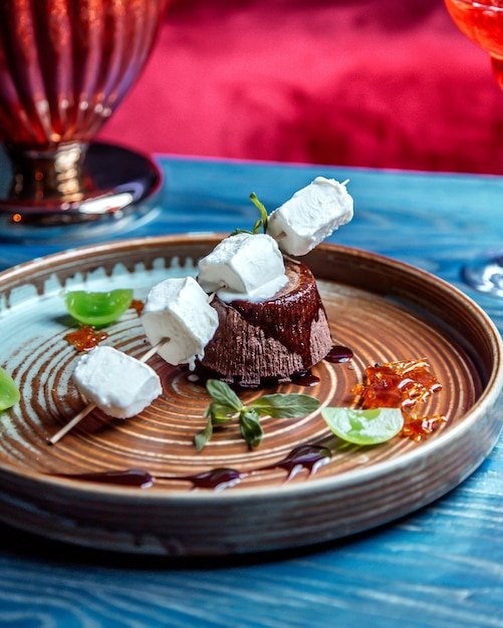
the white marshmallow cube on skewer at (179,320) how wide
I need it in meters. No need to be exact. roughly 0.04 meters
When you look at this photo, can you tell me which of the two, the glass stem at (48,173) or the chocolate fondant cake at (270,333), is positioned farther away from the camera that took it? the glass stem
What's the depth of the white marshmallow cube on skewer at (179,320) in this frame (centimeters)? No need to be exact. roughly 68 centimeters
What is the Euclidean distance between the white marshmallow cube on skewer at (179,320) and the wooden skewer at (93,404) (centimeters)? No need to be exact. roughly 6 centimeters
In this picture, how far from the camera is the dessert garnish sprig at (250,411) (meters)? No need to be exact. roughly 0.67 meters
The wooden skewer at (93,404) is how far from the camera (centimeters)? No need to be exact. roughly 67 centimeters
